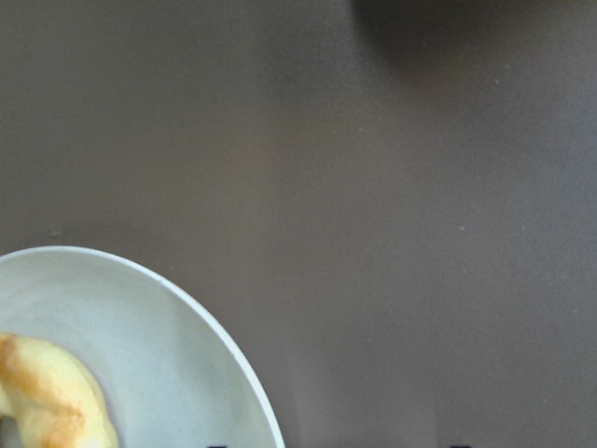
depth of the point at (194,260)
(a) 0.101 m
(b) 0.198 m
(b) 0.198 m
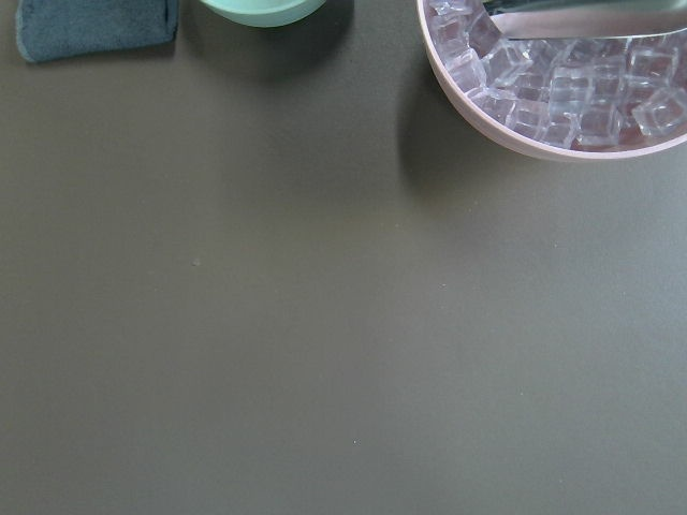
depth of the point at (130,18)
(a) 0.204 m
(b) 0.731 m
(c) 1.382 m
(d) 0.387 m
(d) 0.387 m
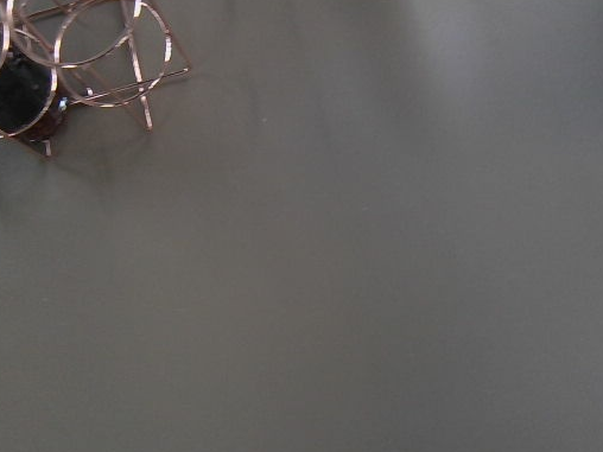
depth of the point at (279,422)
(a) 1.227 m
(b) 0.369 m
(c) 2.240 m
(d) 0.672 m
(b) 0.369 m
